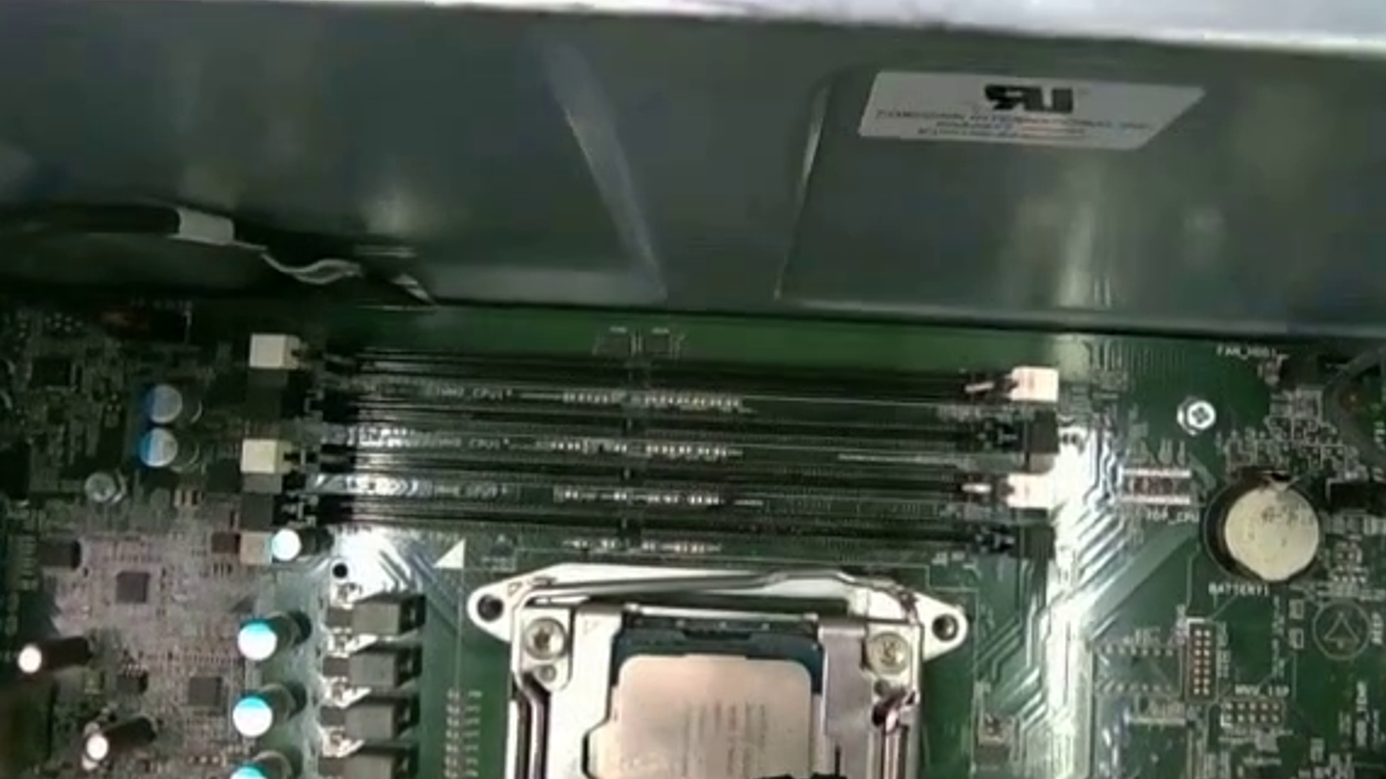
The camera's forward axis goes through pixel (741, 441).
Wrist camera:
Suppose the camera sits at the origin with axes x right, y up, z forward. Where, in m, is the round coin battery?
(0.107, -0.018, 0.198)
